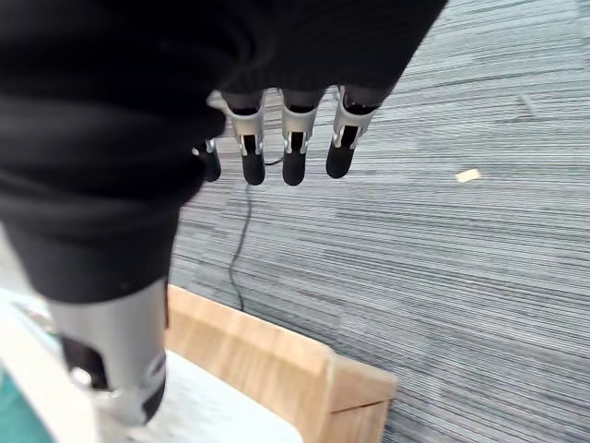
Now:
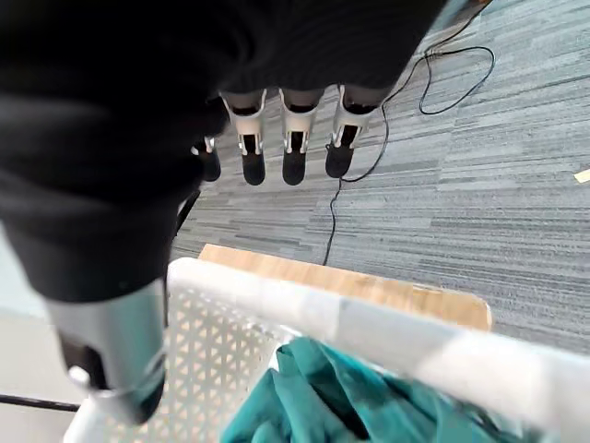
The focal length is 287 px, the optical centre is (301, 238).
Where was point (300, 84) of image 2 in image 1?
on the gripper
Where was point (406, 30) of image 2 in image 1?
on the gripper
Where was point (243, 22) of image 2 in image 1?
on the gripper
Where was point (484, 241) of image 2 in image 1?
on the gripper
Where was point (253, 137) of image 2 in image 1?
on the gripper
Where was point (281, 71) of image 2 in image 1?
on the gripper
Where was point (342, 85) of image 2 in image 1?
on the gripper
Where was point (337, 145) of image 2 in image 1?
on the gripper
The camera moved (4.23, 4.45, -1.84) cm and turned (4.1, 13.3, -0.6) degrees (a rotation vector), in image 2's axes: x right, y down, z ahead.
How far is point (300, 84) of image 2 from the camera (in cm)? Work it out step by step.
In image 1: it moves with the camera, so can't triangulate
Depth by eye ≈ 7.9 cm
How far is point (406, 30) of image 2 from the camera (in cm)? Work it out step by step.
In image 1: it moves with the camera, so can't triangulate
Depth by eye ≈ 4.7 cm
